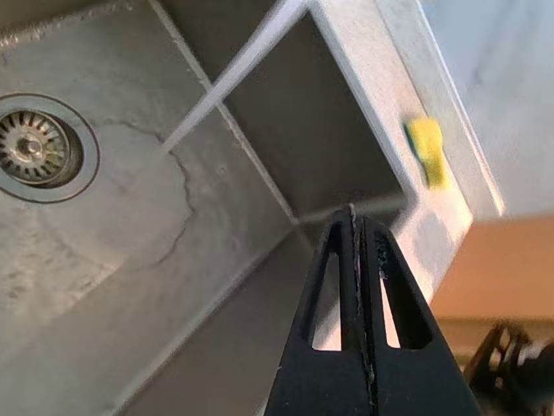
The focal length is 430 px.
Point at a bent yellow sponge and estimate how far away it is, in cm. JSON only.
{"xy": [428, 150], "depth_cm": 54.8}
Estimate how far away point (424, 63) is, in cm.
54.9
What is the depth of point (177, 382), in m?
0.477
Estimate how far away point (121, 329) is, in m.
0.480
